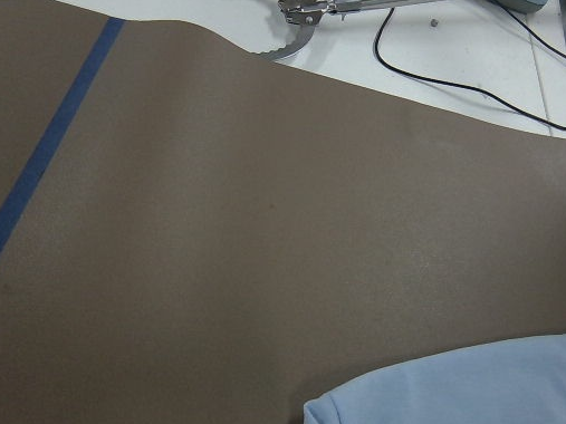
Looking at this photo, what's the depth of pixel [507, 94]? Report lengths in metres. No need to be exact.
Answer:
0.57
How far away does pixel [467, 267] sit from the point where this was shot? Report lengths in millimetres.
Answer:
291
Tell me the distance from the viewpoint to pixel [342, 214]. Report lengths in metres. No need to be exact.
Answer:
0.29
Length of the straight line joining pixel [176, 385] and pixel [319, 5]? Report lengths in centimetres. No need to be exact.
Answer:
43
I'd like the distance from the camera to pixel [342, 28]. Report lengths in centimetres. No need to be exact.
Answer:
56
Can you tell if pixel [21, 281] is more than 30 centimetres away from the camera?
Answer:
nope
